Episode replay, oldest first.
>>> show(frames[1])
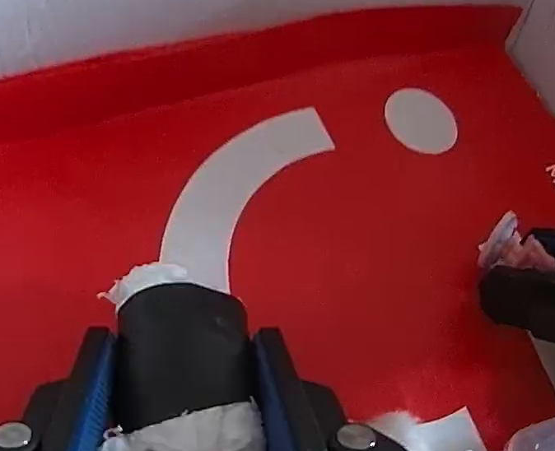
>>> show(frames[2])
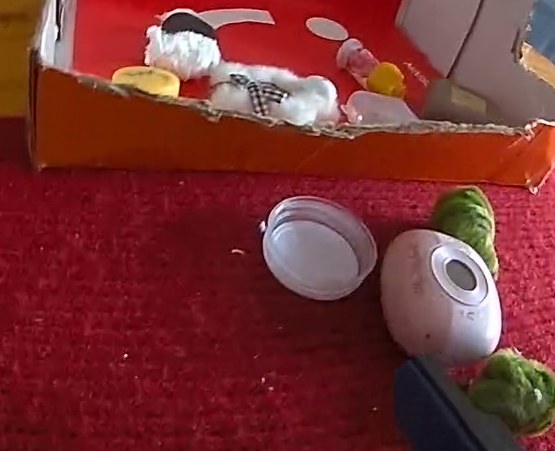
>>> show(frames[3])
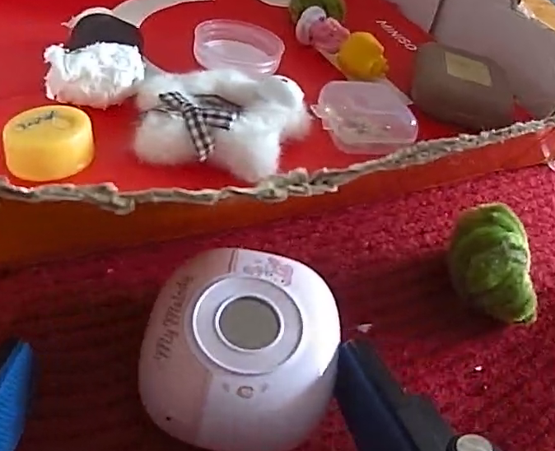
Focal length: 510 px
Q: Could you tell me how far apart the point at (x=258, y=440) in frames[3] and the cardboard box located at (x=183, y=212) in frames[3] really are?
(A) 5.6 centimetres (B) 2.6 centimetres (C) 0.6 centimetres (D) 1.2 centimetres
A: (A)
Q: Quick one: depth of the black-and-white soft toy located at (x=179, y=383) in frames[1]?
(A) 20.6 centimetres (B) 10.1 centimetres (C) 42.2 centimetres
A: (B)
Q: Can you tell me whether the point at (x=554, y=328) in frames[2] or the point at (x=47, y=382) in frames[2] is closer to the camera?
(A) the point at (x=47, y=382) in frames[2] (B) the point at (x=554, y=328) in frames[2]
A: (A)
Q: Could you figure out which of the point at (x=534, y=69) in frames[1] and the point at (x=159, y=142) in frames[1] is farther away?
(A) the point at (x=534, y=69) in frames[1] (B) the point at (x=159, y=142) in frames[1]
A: (A)
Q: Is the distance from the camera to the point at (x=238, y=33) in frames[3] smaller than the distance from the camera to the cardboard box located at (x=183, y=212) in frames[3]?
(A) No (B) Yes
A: (A)
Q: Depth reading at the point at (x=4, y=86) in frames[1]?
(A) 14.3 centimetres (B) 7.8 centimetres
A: (A)
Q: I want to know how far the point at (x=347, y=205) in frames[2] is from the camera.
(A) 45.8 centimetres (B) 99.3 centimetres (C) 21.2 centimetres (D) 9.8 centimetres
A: (C)
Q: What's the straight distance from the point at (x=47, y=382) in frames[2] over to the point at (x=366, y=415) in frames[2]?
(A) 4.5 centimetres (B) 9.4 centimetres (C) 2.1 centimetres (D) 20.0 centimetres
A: (B)
